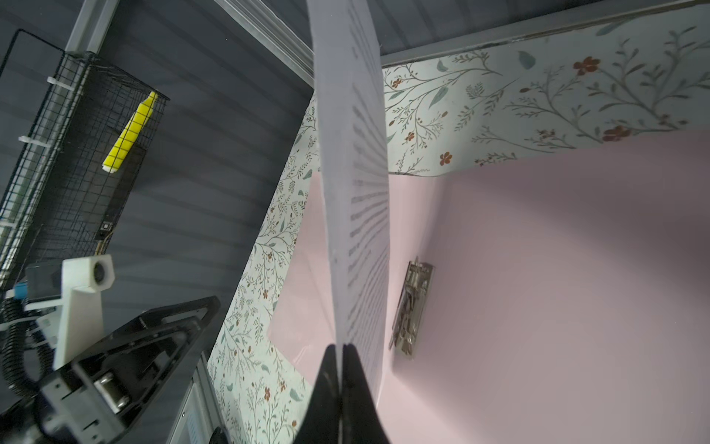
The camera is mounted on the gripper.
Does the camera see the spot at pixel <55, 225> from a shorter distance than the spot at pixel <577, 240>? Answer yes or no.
no
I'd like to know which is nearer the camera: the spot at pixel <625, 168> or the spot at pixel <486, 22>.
the spot at pixel <625, 168>
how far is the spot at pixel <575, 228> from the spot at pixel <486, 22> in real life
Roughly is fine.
293 mm
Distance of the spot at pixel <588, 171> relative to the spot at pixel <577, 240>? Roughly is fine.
60 mm
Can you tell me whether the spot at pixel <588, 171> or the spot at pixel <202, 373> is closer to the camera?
the spot at pixel <588, 171>
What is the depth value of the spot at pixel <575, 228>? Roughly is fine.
212 mm
